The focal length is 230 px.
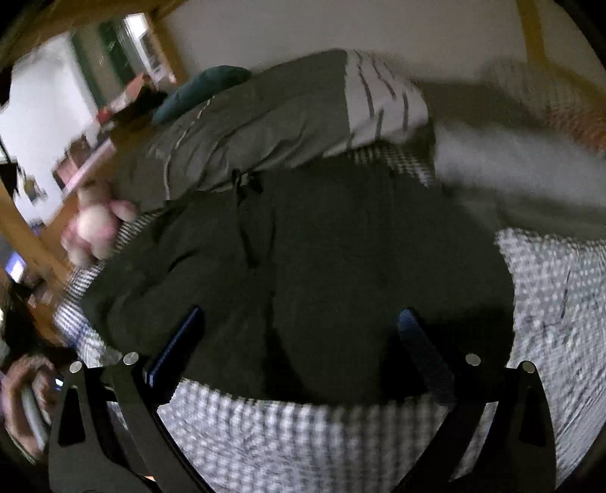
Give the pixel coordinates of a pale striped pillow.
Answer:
(383, 102)

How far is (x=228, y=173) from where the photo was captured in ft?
1.688

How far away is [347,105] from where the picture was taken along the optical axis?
0.464 meters

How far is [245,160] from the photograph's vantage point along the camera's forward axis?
0.502 metres

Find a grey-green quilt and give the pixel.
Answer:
(245, 125)

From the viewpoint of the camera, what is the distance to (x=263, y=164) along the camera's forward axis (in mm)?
509

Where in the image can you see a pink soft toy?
(95, 224)

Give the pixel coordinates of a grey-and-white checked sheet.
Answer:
(303, 435)

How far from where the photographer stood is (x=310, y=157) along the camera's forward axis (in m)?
0.498

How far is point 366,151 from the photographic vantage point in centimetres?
46.3

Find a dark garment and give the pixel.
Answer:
(314,265)
